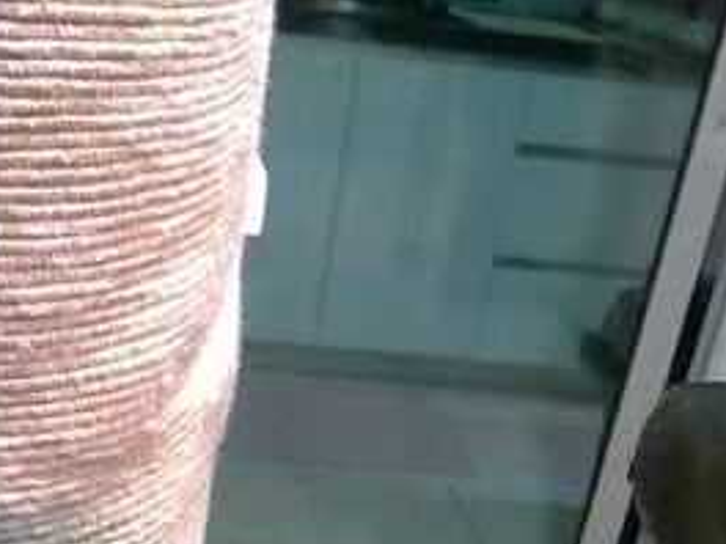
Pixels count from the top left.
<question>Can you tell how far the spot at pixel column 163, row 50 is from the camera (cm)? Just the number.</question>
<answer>9.9</answer>
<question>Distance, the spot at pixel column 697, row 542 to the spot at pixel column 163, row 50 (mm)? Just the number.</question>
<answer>62</answer>
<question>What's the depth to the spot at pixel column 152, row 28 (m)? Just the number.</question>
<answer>0.097</answer>
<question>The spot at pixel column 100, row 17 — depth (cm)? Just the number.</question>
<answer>9.4</answer>
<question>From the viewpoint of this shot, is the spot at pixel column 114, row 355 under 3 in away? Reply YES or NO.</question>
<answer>NO</answer>
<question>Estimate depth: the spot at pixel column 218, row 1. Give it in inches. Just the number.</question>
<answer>4.0</answer>
